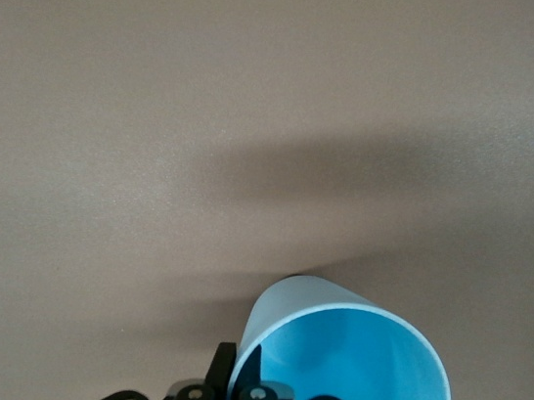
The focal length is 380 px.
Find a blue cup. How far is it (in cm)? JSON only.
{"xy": [341, 372], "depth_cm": 19.8}
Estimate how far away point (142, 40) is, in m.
0.190
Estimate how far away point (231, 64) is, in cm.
19.0
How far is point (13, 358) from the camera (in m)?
0.217
